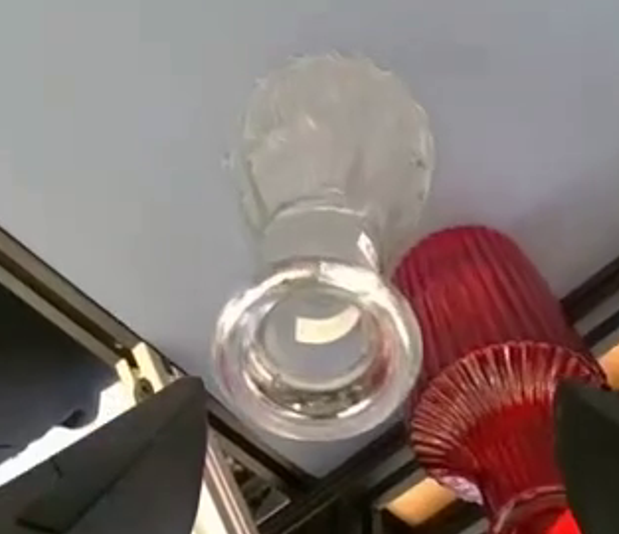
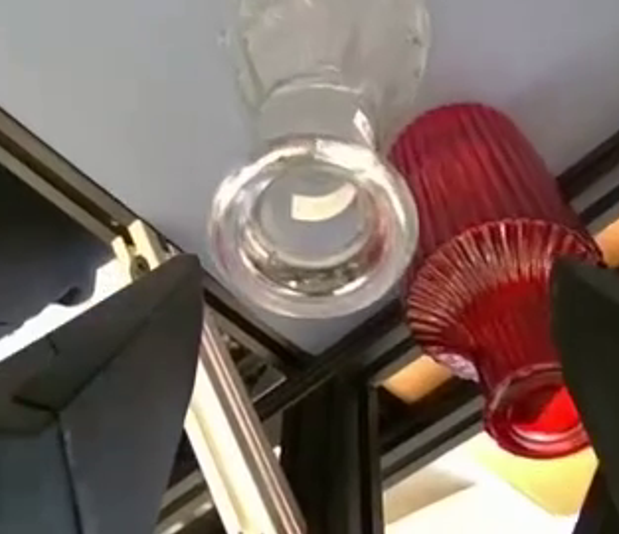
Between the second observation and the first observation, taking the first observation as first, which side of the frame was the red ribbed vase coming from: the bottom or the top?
The bottom
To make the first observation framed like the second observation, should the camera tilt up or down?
Down
